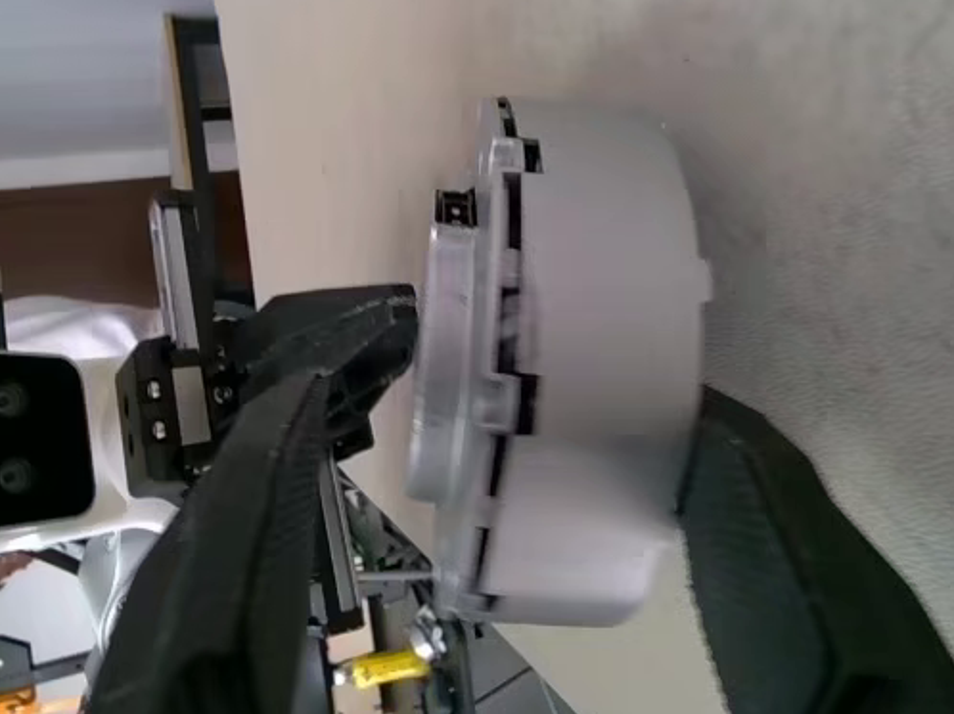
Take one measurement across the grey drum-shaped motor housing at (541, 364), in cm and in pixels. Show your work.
Actual span ≈ 3.3 cm
Edges: (417, 352), (699, 380)
Span in pixels = √((699 - 417)² + (380 - 352)²) = 283 px
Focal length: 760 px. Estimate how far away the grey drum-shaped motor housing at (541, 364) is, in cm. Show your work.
Distance = focal length × actual span / span in pixels = 760 × 3.3 / 283 = 8.9 cm
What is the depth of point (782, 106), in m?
0.117
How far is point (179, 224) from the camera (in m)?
0.192
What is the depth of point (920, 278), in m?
0.101
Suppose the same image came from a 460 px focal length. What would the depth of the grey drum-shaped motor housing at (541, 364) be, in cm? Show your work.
Distance = focal length × actual span / span in pixels = 460 × 3.3 / 283 = 5.4 cm
